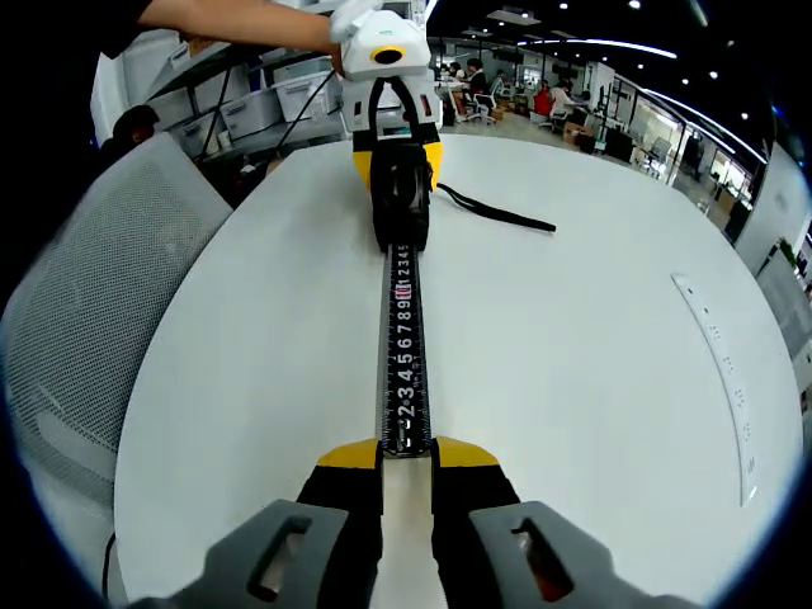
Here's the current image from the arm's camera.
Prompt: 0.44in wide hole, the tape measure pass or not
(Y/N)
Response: N

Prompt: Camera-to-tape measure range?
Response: Somewhere near 5.1in.

